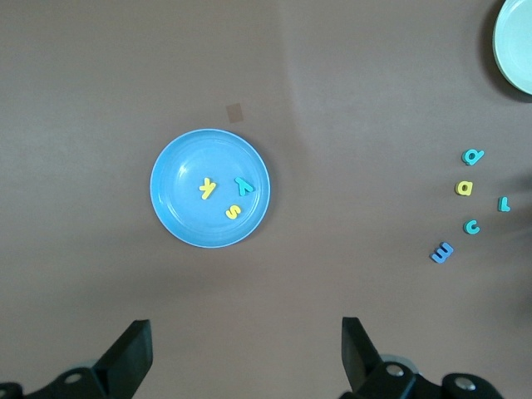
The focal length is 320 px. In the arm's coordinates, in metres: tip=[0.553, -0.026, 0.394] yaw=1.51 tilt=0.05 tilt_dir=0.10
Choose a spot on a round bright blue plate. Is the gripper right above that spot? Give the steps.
Round bright blue plate: at (213, 154)
Where the gripper would land: (260, 209)
Offset right in the image ≈ -0.079 m
Offset up in the image ≈ 0.092 m
Image right, in the arm's axes = (cos(yaw), sin(yaw)) = (cos(1.51), sin(1.51)) = (0.061, 0.998)
Image up, in the arm's axes = (-sin(yaw), cos(yaw)) = (-0.998, 0.061)
Move = offset right · image right + offset up · image up = -0.079 · (0.061, 0.998) + 0.092 · (-0.998, 0.061) = (-0.097, -0.073) m
Goal = tip + move = (0.553, -0.026) + (-0.097, -0.073) = (0.456, -0.099) m
Distance to move = √((-0.097)² + (-0.073)²) = 0.121 m
Lined up (within 0.02 m)? 0.121 ≥ 0.02, so no
